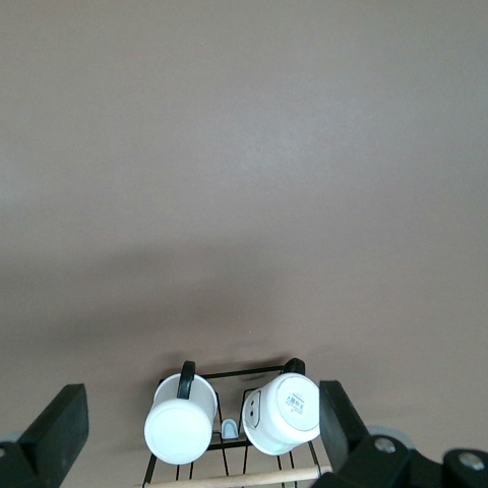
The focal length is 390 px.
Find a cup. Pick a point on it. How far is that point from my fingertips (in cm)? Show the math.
Where the fingertips would meet: pixel (204, 388), depth: about 16.4 cm
Cup: pixel (179, 422), depth: about 49.5 cm
Forward = object depth - fingertip depth = 49.5 - 16.4 = 33.1 cm
Right of the fingertips: about -5.3 cm
Down from the fingertips: about 16.4 cm
Distance = sqrt(forward^2 + right^2 + down^2) = sqrt(33.1^2 + (-5.3)^2 + 16.4^2) = 37.3 cm
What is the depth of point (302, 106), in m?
0.58
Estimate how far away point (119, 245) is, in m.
0.61
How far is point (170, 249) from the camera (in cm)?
61.0
